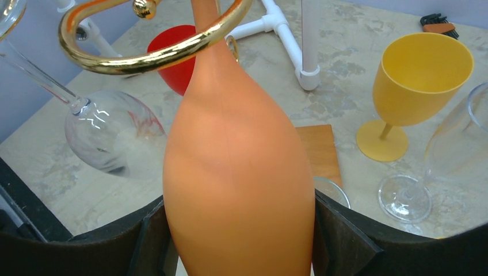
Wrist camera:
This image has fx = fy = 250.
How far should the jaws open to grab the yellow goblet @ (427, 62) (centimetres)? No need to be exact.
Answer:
Around 8cm, I'd say.
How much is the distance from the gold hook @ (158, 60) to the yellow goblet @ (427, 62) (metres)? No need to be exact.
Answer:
About 0.32m, straight-line.
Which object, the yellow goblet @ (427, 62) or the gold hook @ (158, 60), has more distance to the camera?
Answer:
The more distant is the yellow goblet.
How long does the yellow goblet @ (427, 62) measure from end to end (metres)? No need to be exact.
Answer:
Around 0.18m, longest side.
